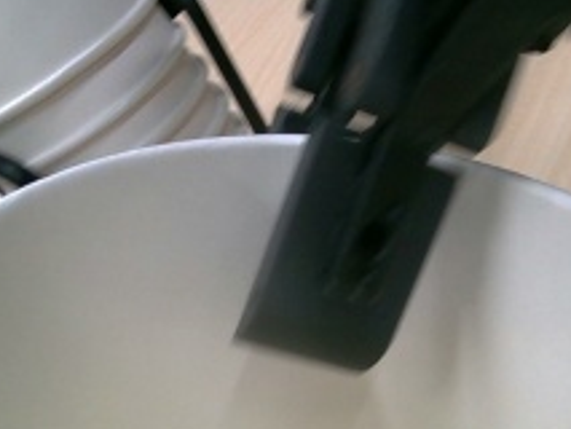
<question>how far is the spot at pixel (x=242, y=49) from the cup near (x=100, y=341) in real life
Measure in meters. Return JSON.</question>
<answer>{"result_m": 0.421}</answer>
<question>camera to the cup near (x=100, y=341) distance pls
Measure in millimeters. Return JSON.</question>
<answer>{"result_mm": 85}</answer>
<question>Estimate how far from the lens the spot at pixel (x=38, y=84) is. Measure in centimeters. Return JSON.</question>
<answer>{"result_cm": 15.8}</answer>
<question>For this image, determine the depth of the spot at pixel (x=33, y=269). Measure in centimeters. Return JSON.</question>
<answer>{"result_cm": 7.8}</answer>
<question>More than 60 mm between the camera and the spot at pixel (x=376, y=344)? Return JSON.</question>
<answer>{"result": true}</answer>
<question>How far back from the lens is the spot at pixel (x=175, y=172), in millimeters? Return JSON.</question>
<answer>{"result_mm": 89}</answer>
